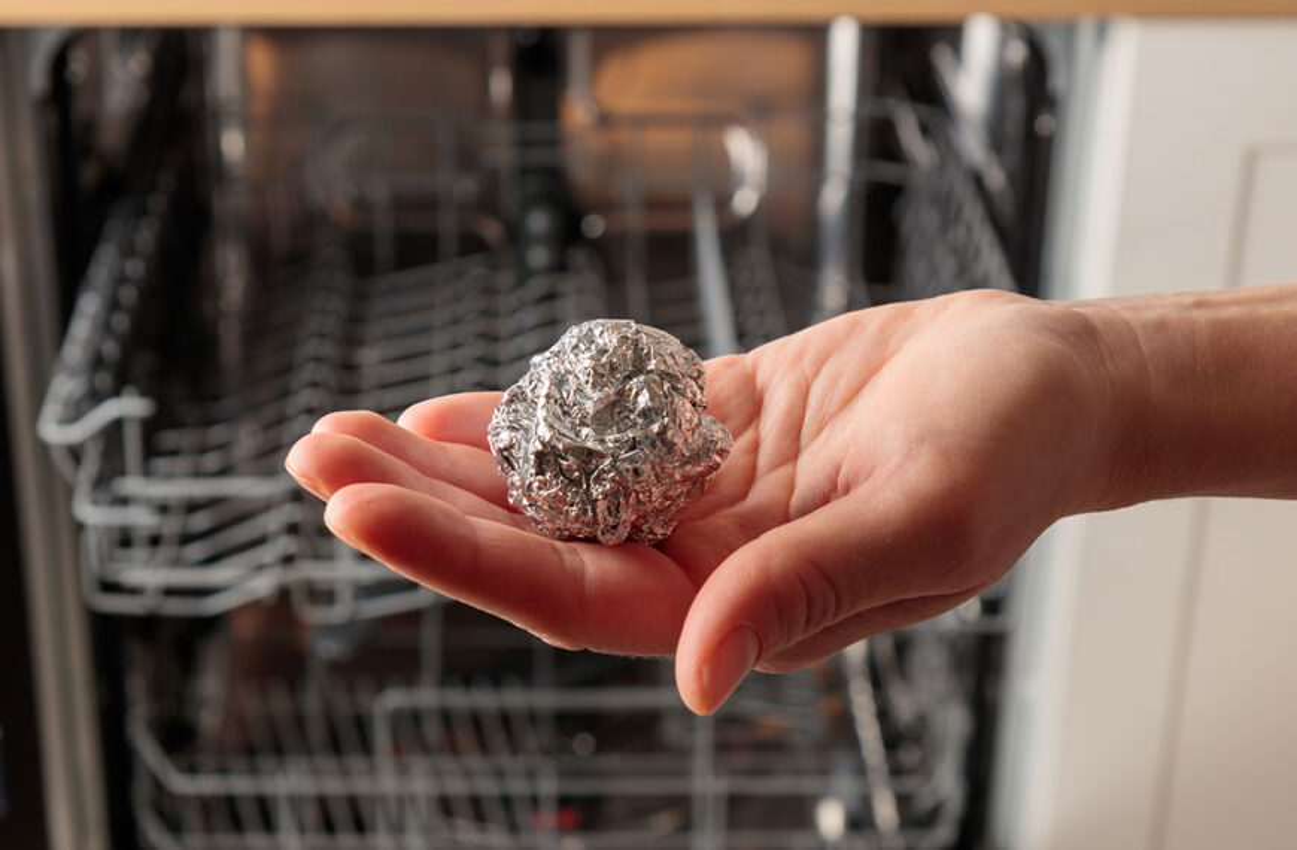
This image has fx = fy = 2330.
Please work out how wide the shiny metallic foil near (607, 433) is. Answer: 4.7 cm
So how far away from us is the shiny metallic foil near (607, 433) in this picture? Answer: 47.8 cm
